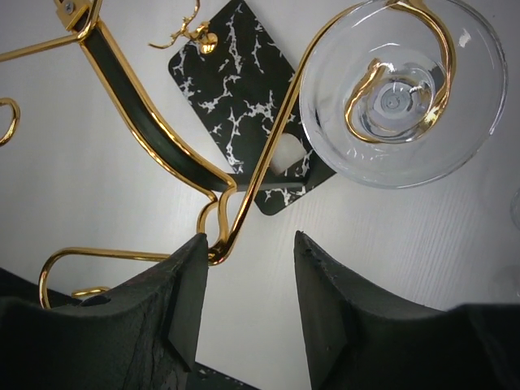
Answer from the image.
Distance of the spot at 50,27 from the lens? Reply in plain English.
About 524 millimetres from the camera.
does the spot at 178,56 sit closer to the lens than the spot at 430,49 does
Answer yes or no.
no
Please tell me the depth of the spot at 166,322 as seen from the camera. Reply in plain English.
It's about 76 millimetres away.
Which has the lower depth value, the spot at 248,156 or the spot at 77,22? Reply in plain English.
That's the spot at 77,22.
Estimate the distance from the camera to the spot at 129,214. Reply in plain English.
Approximately 513 millimetres.
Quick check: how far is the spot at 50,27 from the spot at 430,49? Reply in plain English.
625 millimetres
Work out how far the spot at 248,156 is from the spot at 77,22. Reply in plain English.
266 millimetres
